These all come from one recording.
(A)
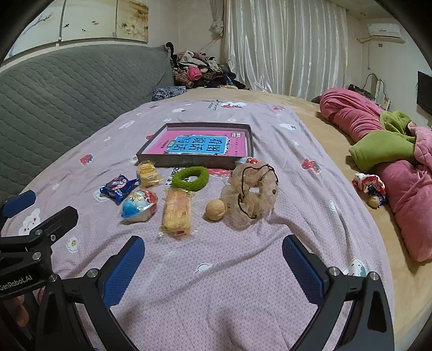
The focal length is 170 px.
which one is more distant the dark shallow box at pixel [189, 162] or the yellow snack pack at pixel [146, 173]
the dark shallow box
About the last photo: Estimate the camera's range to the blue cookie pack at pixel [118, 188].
about 11.9 inches
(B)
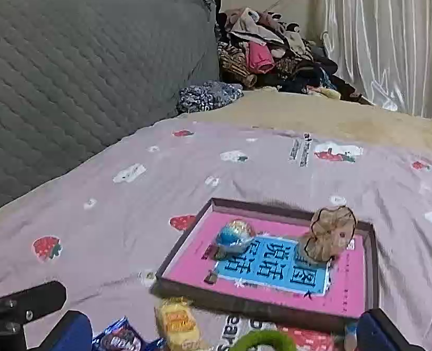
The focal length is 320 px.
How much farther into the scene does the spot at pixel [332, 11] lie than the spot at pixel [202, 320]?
about 74.8 inches
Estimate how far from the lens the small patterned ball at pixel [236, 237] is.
about 19.1 inches
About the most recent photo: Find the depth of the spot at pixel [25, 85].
about 28.8 inches
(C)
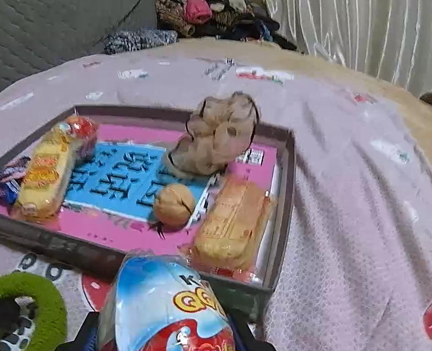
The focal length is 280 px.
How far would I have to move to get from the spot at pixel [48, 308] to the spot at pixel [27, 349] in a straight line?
about 1.1 inches
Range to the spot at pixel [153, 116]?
about 14.4 inches
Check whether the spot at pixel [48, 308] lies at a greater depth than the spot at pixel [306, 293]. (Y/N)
N
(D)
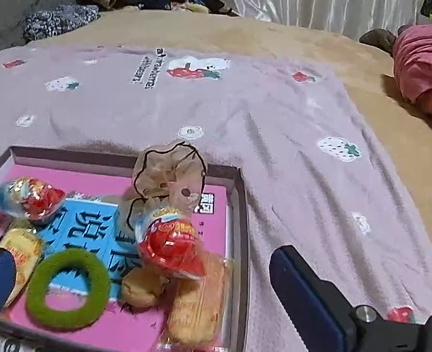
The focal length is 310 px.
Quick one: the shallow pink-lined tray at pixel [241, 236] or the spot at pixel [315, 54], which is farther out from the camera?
the spot at pixel [315, 54]
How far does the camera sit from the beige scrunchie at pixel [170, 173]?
about 12.2 inches
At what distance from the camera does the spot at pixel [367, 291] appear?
about 10.7 inches
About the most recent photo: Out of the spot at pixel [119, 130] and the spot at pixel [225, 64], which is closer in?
the spot at pixel [119, 130]
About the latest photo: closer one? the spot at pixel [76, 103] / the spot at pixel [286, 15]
the spot at pixel [76, 103]
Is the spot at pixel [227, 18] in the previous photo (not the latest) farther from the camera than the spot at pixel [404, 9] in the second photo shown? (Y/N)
N
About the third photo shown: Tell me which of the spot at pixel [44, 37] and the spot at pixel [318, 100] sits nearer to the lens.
the spot at pixel [318, 100]
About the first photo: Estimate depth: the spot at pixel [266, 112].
about 29.3 inches
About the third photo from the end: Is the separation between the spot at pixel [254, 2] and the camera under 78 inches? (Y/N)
N
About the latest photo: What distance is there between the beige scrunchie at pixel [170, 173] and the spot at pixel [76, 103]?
about 11.5 inches
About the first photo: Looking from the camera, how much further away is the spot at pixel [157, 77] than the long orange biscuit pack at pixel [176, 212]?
about 39.6 inches
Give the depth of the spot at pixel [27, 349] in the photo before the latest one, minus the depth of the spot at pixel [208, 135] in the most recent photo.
-13.8 inches
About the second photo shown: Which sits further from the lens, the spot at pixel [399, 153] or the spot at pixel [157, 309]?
the spot at pixel [399, 153]
